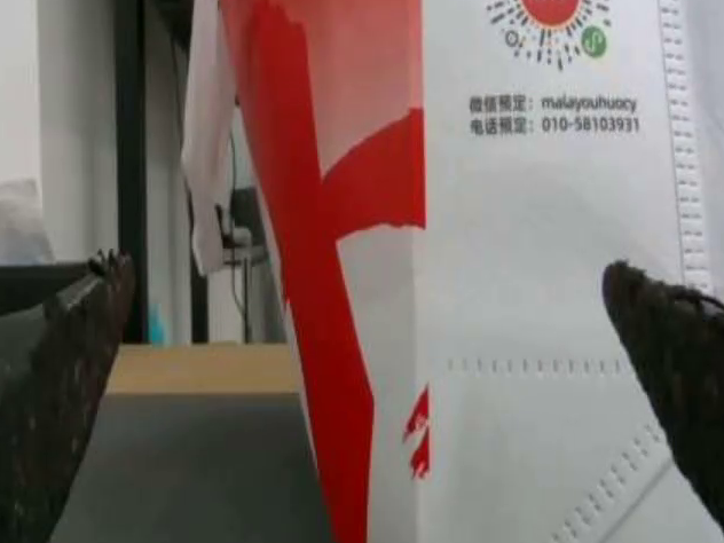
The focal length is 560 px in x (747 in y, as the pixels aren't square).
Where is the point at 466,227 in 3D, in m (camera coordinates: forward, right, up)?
(0.198, 0.036, 0.012)

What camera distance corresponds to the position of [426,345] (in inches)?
7.78

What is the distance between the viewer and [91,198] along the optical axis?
0.971 m

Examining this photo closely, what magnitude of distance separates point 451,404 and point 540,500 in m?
0.039

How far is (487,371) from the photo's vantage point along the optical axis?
0.646 feet

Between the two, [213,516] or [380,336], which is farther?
[213,516]

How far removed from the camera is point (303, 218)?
9.24 inches

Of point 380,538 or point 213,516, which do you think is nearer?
point 380,538

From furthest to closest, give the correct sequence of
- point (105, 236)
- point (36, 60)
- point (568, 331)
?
point (105, 236)
point (36, 60)
point (568, 331)

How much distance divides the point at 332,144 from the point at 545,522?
0.130 meters

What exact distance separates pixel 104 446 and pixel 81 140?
64.0 cm

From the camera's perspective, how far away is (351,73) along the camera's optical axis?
0.217 m

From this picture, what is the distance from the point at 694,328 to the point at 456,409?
106mm

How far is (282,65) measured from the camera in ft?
0.799

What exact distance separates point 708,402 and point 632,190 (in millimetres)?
118

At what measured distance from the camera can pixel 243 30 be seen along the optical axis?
0.868 ft

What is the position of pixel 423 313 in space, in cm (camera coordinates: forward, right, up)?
(19.8, 2.1, -1.1)

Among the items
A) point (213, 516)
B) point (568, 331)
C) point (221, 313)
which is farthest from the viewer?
point (221, 313)

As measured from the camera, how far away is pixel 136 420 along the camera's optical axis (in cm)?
48.4

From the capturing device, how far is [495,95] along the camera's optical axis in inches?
7.90

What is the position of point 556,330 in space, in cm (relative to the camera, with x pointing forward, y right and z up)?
(19.7, 6.6, -1.5)

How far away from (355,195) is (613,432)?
0.362 ft

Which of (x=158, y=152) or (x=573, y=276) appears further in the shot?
(x=158, y=152)
